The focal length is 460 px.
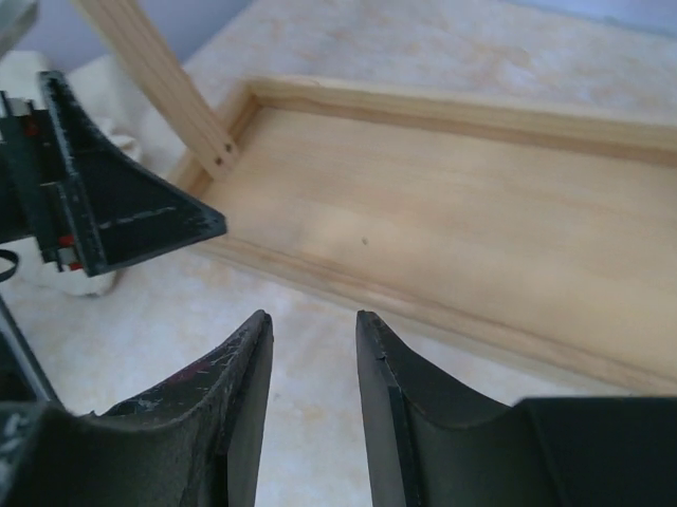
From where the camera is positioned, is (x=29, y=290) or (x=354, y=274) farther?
(x=29, y=290)

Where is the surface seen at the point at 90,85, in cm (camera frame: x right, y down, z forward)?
(-33.9, -23.0, 61.2)

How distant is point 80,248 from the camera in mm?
230

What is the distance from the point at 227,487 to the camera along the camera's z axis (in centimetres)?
7.9

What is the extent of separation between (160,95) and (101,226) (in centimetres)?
26.0

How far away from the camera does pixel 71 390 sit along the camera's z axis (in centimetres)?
47.7

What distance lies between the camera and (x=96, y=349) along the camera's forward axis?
49.5cm

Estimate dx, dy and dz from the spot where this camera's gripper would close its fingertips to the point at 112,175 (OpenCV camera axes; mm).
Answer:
(-112, -63, 90)

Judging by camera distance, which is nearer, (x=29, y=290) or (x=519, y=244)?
(x=519, y=244)

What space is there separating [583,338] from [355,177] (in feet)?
0.883

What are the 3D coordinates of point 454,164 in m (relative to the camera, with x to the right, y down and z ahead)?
(0.119, -0.092, 0.473)

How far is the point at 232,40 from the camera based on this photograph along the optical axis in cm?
71.8

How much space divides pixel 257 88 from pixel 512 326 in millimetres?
416

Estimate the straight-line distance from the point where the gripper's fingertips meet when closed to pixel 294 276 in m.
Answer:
0.318

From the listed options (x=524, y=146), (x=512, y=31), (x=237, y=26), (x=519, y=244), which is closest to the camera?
(x=519, y=244)

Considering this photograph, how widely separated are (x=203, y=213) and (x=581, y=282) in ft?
1.000

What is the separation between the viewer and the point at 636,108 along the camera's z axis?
1.477 ft

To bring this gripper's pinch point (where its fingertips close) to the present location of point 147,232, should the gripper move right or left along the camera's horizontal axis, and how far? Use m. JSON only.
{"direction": "left", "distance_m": 0.100}

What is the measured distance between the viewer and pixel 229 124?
56.4 cm

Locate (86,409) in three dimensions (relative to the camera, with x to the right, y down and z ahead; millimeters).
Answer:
(-260, 161, 460)

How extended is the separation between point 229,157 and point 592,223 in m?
0.397

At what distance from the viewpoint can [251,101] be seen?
587 millimetres

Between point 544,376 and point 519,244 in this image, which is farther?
point 519,244

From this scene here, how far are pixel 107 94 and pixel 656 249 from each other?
658 mm

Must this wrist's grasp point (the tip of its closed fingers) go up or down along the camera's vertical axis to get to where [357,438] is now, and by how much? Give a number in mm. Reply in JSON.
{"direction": "down", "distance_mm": 131}

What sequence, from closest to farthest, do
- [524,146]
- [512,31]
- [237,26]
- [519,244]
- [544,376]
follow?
1. [544,376]
2. [519,244]
3. [524,146]
4. [512,31]
5. [237,26]

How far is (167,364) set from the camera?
1.506ft
